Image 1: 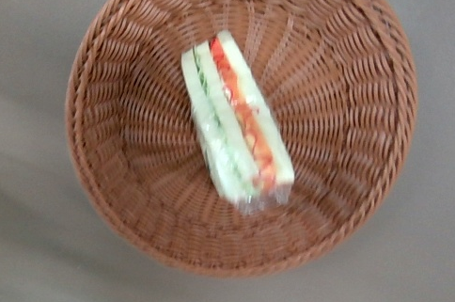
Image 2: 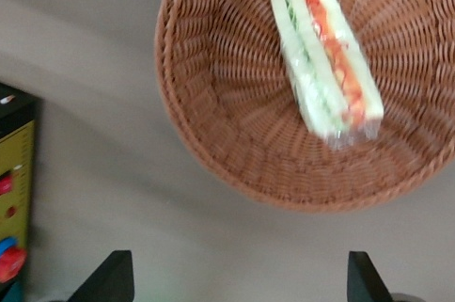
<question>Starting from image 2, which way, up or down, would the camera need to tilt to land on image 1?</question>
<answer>up</answer>
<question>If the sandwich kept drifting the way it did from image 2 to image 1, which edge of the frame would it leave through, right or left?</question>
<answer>left</answer>
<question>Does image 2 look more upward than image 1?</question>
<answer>no</answer>
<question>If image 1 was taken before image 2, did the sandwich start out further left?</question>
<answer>yes</answer>
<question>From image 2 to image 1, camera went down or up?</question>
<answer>up</answer>
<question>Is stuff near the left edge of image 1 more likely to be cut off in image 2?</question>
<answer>no</answer>
